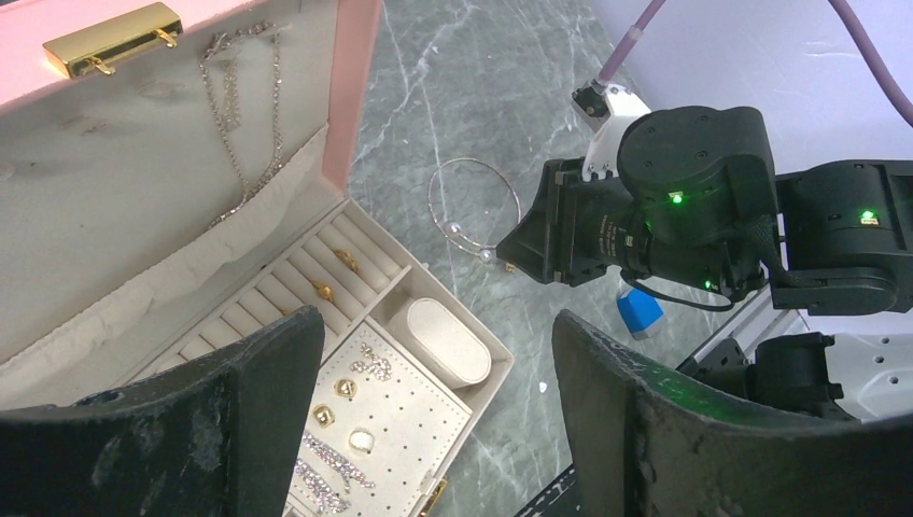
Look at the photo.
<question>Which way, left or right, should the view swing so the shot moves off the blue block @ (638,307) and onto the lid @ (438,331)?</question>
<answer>left</answer>
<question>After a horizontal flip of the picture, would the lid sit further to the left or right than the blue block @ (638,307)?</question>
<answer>right</answer>
